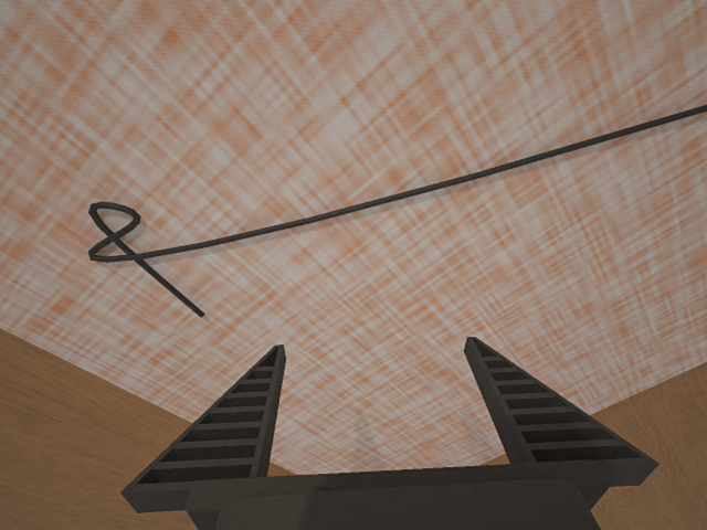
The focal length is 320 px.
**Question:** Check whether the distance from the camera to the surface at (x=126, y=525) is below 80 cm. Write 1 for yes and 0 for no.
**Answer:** 0

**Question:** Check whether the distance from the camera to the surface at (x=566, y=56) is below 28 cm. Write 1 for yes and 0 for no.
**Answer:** 1

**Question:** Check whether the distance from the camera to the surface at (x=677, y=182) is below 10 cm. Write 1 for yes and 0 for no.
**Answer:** 0

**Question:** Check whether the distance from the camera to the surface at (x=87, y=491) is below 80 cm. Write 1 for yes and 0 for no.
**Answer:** 0

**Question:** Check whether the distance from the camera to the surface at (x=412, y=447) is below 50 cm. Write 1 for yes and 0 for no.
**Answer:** 1

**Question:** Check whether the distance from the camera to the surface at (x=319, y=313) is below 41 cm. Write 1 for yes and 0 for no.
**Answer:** 1

